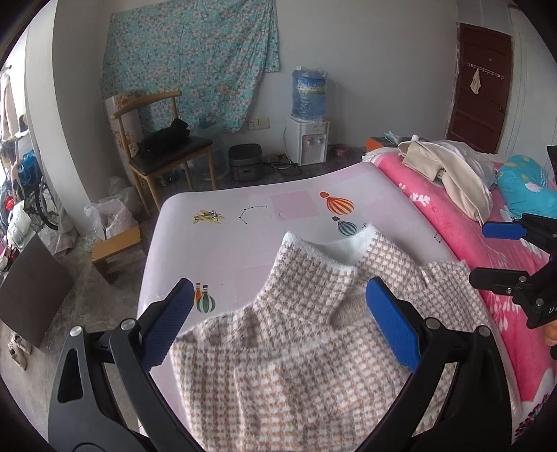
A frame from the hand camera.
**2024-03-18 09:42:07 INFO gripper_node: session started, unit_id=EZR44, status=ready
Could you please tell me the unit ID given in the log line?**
The unit ID in the log line is EZR44.

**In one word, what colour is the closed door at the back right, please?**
Brown

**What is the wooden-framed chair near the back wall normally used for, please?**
Sitting on

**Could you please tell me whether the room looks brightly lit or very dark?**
The room looks brightly lit.

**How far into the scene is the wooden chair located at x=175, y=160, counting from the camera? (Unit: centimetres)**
89.0 cm.

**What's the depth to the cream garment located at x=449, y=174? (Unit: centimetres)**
43.7 cm.

